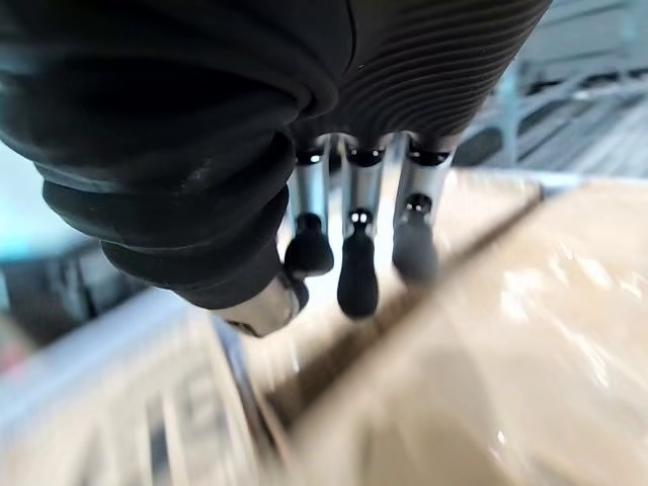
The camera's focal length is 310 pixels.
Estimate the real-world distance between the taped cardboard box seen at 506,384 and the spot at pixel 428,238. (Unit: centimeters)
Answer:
6.1
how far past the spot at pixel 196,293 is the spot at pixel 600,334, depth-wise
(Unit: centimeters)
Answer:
3.8
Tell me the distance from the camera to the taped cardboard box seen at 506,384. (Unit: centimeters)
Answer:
11.1
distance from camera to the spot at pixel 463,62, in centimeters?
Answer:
6.3
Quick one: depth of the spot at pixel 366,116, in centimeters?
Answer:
8.0
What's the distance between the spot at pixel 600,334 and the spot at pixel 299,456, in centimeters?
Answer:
12.4
